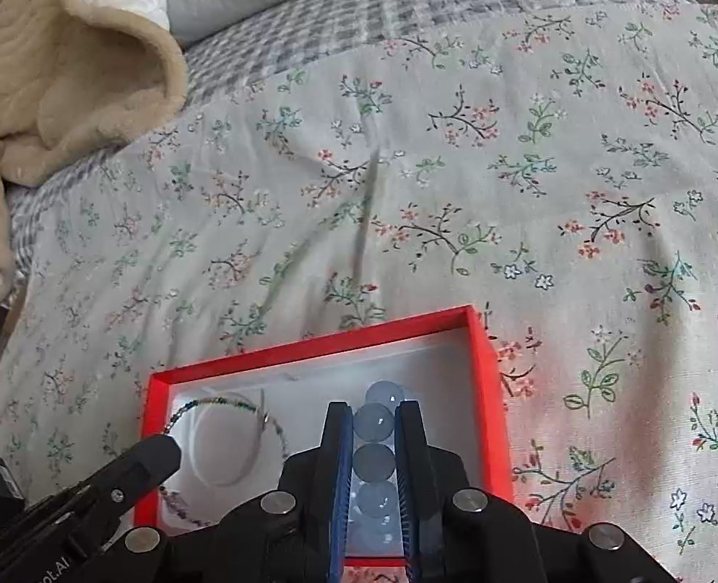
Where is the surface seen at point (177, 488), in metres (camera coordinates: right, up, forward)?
(-0.099, -0.105, 0.208)

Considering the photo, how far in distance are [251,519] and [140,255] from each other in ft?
1.345

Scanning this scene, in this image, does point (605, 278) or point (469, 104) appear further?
point (469, 104)

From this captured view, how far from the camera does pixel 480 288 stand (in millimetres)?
228

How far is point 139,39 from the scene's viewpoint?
1.391ft

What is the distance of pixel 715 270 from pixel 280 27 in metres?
0.533

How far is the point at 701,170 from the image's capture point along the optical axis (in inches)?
8.23

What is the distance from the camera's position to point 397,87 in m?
0.335

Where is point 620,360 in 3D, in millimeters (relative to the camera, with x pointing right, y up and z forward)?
(122, -32, 179)

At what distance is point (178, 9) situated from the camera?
56.0 cm

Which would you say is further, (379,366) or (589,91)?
(589,91)

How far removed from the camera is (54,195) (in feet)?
1.859

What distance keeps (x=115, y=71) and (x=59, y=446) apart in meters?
0.593

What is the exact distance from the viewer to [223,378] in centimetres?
22.3

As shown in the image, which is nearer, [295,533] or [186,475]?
[295,533]

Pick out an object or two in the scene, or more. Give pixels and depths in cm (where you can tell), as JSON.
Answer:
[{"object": "tan blanket", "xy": [26, 60]}, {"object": "bed", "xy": [604, 220], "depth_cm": 21.7}]

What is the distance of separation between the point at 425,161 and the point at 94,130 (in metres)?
0.458

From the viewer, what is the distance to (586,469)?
0.164 m
